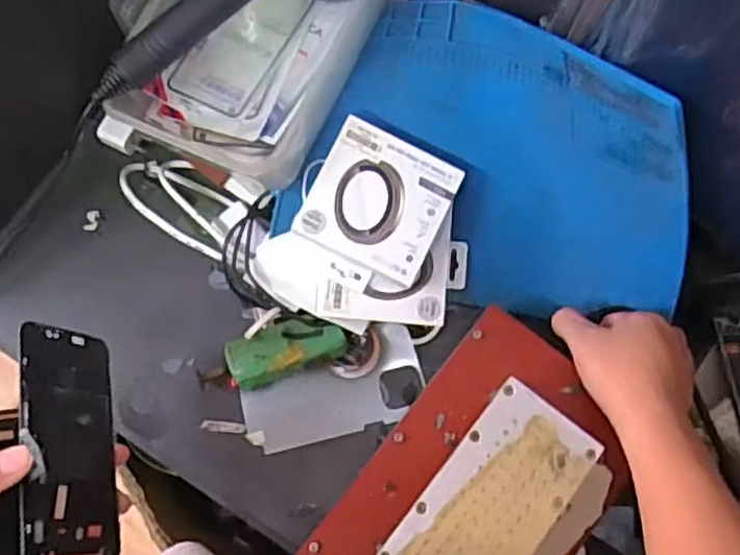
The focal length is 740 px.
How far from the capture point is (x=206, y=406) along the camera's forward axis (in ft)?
2.082

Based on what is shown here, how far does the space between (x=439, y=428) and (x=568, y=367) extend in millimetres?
108

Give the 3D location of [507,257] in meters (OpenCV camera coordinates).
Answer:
(0.121, -0.018, 0.651)

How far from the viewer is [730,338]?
640 millimetres

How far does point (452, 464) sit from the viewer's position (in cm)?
50.7

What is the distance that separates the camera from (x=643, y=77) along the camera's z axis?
1.610 feet

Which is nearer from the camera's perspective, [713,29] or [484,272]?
[713,29]

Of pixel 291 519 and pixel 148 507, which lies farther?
pixel 148 507

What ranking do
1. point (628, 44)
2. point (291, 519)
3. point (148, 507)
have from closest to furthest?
point (628, 44) < point (291, 519) < point (148, 507)

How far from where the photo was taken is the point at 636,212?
0.585m

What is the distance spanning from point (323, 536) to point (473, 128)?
0.347 meters

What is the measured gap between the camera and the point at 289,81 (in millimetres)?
607

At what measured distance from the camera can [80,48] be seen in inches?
23.83

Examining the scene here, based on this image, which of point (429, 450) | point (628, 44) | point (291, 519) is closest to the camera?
point (628, 44)

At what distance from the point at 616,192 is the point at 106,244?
0.446 m

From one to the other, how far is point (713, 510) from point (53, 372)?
1.328 feet

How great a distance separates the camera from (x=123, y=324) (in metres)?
0.675

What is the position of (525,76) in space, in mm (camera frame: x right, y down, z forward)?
(126, -162, 600)

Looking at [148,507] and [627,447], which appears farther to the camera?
[148,507]

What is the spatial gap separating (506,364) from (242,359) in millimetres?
215

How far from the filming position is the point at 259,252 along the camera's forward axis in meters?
0.625

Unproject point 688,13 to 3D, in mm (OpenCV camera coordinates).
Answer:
(192, -159, 448)

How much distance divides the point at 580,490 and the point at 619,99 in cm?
27.1
